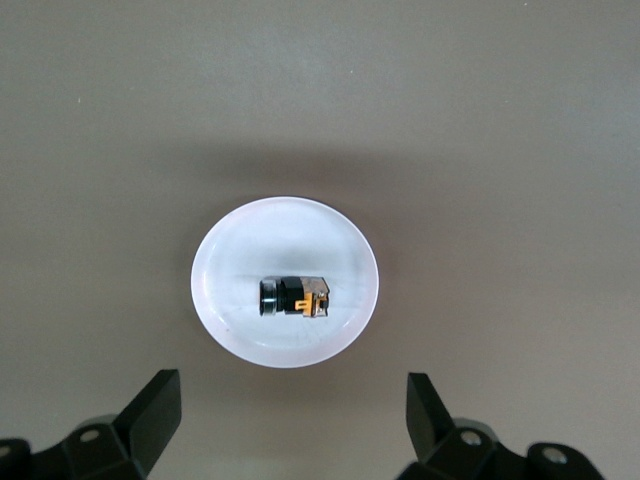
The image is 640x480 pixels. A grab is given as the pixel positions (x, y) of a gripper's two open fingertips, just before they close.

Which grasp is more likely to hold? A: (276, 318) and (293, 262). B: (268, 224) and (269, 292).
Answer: A

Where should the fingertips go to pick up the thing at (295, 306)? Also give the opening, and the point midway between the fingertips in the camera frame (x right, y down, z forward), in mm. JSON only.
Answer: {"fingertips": [[249, 286], [337, 295]], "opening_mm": 89, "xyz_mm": [-29, 50, 392]}

